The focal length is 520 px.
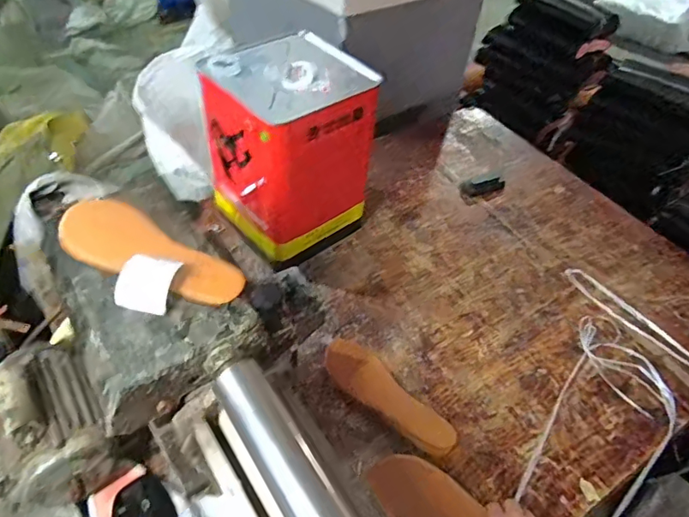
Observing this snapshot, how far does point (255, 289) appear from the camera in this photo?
57.7 cm

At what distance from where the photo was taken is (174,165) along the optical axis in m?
1.404

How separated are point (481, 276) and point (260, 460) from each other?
2.333ft

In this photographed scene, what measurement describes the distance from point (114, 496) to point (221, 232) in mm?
533

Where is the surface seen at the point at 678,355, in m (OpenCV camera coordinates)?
(0.637, 0.186, 0.997)

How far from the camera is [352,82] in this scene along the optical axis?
88.0 centimetres

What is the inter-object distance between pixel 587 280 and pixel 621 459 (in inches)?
15.31

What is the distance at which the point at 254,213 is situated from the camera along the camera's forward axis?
3.310ft

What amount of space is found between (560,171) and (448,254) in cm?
44.3

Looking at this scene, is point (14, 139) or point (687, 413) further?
point (14, 139)

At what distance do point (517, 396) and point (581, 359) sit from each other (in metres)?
0.158

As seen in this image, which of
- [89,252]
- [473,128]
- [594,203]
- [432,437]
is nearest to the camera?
[89,252]

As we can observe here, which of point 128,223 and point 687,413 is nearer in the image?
point 128,223

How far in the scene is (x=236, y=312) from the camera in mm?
559

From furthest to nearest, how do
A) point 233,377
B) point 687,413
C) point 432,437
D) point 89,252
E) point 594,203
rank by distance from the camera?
1. point 594,203
2. point 687,413
3. point 432,437
4. point 89,252
5. point 233,377

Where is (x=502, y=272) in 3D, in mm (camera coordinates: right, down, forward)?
(328, 29, 1086)

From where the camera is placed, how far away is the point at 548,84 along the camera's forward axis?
213.7 cm

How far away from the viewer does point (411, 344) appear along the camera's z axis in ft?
3.183

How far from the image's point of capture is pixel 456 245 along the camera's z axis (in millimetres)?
1159

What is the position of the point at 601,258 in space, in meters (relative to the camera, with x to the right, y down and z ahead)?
(0.557, 0.001, 1.135)

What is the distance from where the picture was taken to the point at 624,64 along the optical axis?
1881 millimetres

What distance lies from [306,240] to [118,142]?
150.8 cm

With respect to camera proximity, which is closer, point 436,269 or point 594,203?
point 436,269
